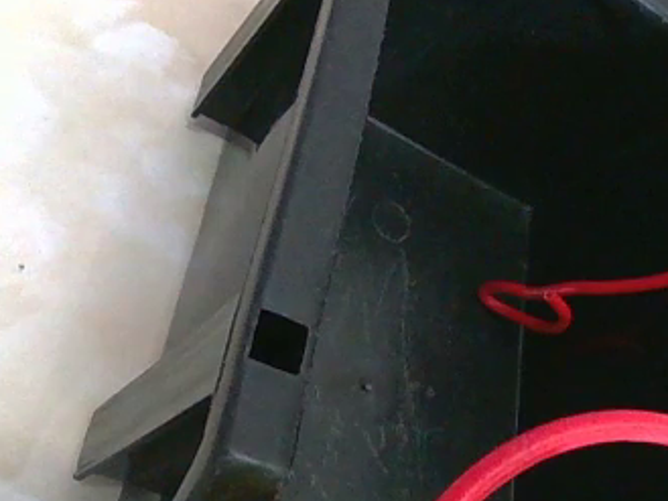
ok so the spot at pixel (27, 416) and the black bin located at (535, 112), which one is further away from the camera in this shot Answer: The black bin located at (535, 112).
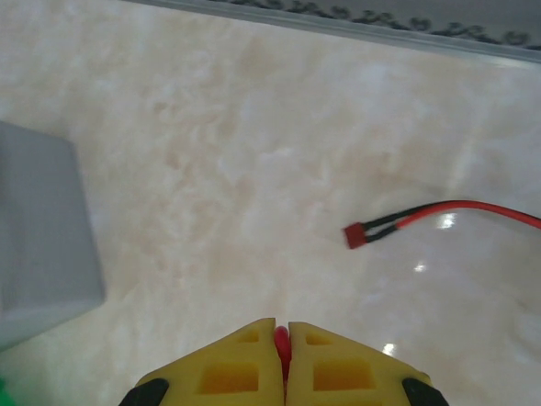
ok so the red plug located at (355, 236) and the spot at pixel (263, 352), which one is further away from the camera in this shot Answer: The red plug located at (355, 236).
